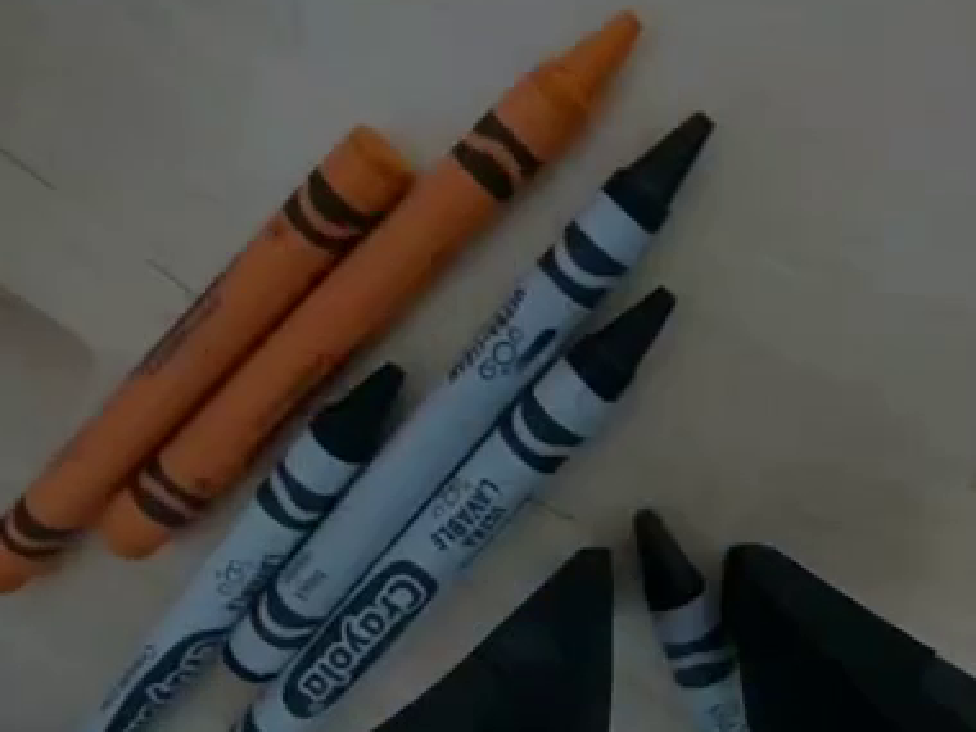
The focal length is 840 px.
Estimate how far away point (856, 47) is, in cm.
8.3
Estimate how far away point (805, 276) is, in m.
0.089
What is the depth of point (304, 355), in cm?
9.0
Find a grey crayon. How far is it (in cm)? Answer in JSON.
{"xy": [548, 425], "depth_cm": 9.0}
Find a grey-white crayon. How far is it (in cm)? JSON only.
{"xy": [581, 268], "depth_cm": 8.6}
